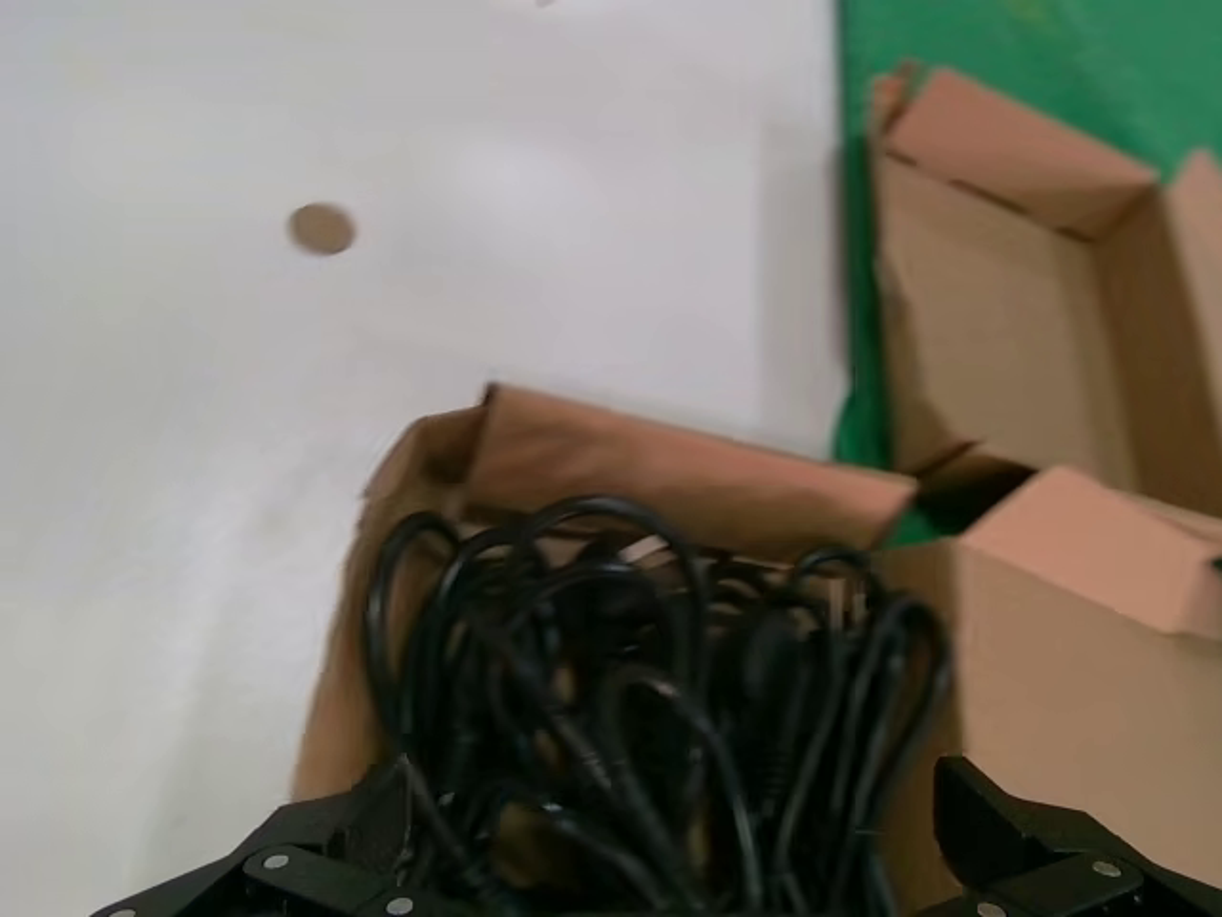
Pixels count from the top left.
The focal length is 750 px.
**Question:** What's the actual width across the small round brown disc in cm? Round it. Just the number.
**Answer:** 3

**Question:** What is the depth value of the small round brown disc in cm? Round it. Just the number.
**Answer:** 32

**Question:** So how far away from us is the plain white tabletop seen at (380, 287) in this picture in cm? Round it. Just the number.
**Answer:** 32

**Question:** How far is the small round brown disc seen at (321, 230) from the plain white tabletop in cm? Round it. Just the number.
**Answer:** 4

